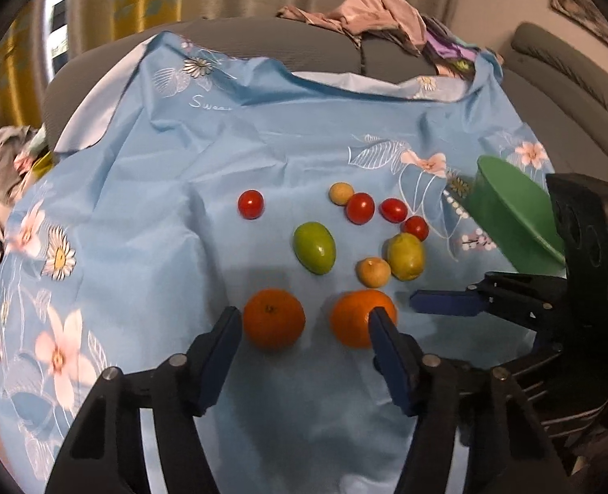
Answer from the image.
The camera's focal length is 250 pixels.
The depth of the point at [168, 311] is 163 millimetres.
The depth of the point at [508, 305] is 119 millimetres.
The depth of the point at [418, 84] is 497 millimetres.
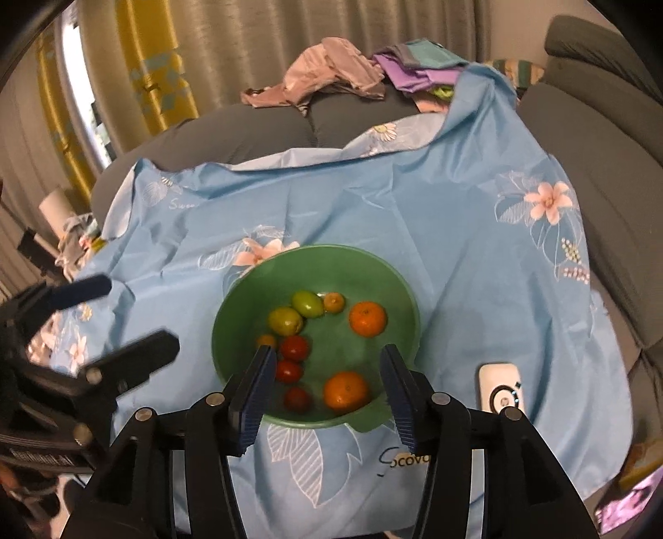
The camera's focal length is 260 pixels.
The depth of the point at [385, 320] is 285 millimetres.
The depth of the point at [433, 144] is 486 millimetres.
The depth of the point at [161, 126] is 747 millimetres.
